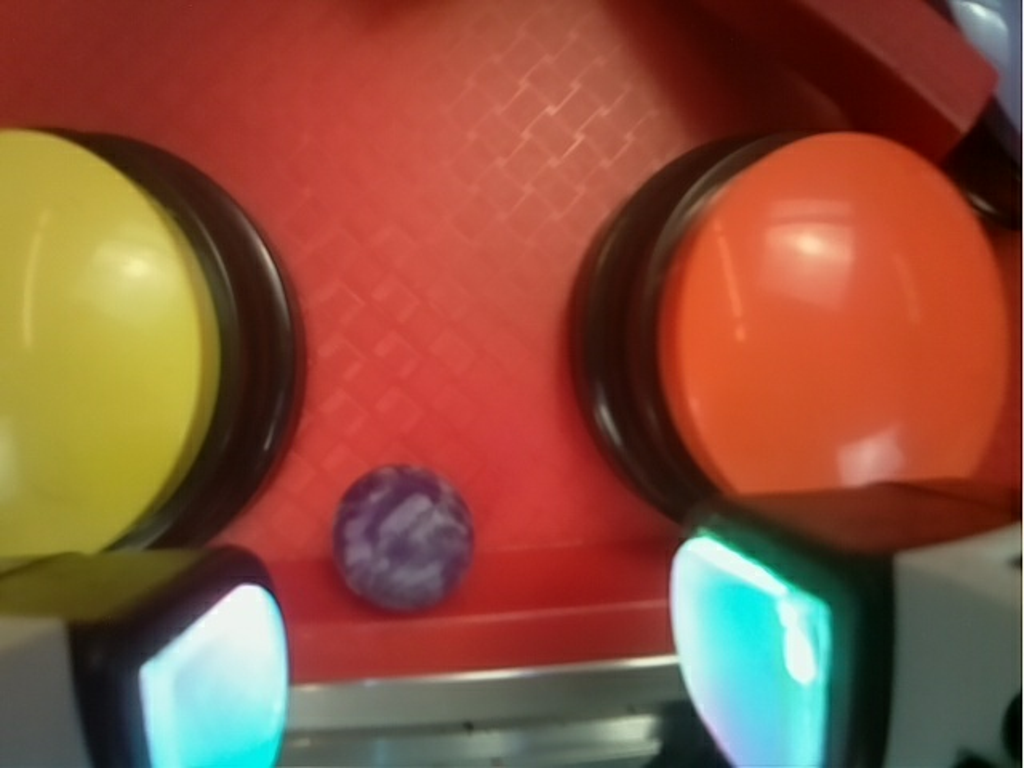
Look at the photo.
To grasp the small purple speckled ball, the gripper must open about 2.4 cm.
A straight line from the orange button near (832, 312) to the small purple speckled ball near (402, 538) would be 8.0 cm long.
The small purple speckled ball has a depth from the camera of 8.7 cm.
